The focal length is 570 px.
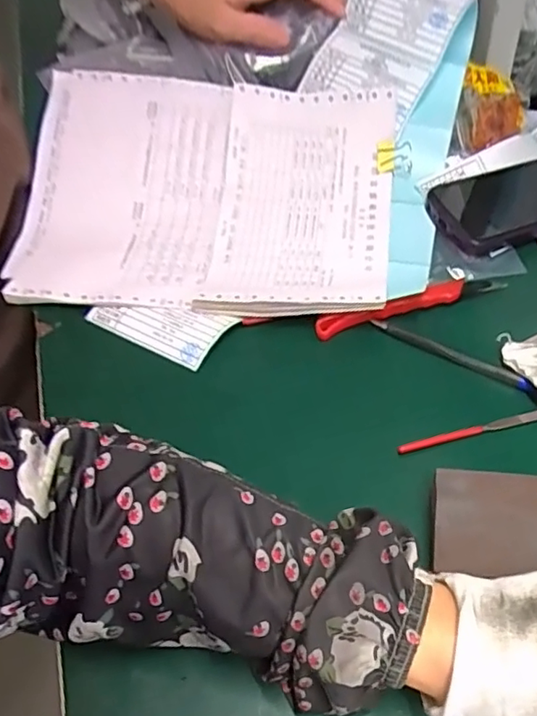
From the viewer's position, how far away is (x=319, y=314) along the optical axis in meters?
0.45

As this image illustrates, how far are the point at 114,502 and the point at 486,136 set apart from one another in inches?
20.62

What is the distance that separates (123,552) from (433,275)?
0.35m

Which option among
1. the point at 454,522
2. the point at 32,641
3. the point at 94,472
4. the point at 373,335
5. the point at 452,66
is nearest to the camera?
the point at 94,472

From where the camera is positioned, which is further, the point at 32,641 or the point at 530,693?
the point at 32,641

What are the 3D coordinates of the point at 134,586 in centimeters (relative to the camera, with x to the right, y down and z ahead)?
(-5.7, 9.9, 24.0)

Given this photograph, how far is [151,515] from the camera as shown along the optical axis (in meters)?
0.24

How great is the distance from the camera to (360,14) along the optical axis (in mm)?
640

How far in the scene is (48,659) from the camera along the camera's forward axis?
494mm

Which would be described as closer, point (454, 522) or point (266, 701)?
point (266, 701)

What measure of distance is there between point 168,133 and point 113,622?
18.27 inches

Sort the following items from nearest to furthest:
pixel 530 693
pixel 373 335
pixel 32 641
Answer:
1. pixel 530 693
2. pixel 373 335
3. pixel 32 641

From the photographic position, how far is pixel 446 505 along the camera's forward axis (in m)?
0.30

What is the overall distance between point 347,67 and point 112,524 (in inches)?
20.52

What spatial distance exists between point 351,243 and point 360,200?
2.01 inches

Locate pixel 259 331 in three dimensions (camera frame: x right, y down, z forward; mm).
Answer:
(-3, -12, 463)

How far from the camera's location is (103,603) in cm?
24.7

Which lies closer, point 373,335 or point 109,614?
point 109,614

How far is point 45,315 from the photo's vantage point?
1.618 ft

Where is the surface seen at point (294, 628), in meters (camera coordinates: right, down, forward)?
(0.010, 0.111, 0.216)

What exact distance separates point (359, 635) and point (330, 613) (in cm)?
1.5

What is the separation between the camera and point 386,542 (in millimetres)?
231

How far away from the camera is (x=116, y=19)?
738 mm
